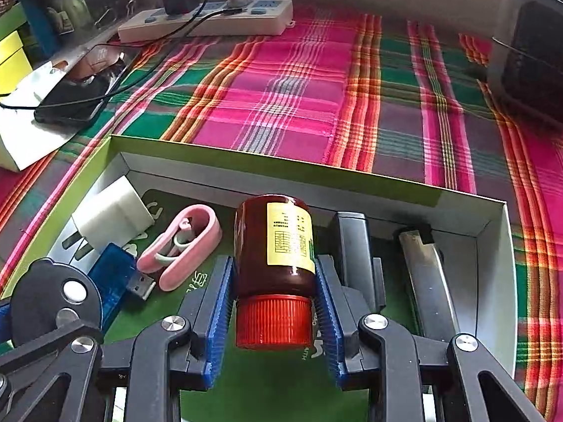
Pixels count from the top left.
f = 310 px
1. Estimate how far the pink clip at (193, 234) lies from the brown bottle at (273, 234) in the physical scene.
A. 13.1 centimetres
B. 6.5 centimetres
B
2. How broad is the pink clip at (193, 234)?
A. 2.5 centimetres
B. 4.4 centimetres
A
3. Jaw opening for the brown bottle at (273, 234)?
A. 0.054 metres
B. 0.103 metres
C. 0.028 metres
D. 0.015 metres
C
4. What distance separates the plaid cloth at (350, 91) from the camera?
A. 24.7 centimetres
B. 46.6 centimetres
A
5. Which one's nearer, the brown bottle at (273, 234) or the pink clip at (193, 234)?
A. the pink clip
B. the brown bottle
B
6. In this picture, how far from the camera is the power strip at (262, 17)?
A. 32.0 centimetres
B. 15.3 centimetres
A
